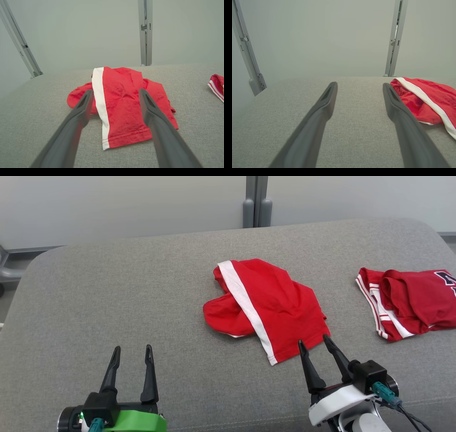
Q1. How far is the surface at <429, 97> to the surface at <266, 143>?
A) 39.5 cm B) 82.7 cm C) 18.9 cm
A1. A

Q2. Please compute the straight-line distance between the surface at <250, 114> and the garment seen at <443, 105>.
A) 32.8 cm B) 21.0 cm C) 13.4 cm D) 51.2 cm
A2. D

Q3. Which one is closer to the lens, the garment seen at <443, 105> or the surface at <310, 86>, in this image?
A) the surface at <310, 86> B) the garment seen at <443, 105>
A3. B

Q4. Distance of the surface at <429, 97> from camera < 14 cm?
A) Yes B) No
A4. B

